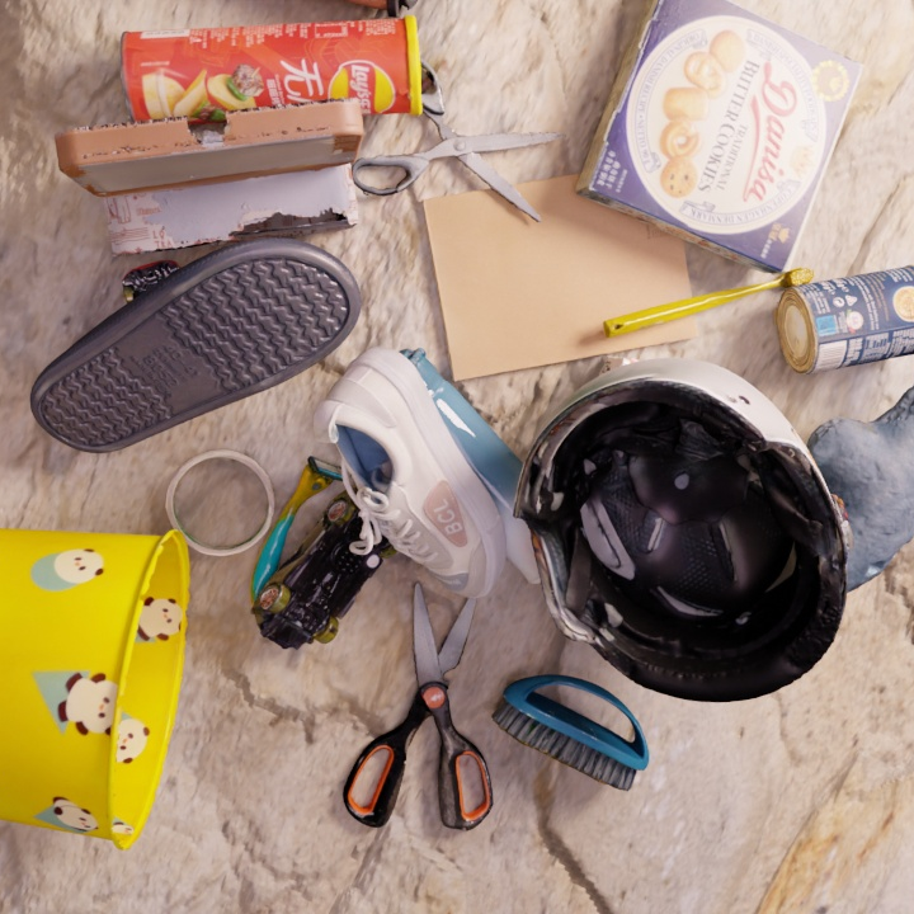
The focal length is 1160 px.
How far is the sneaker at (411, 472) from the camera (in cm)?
88.6
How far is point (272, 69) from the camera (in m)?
0.826
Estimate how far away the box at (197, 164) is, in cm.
78.7
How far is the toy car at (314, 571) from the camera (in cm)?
94.5
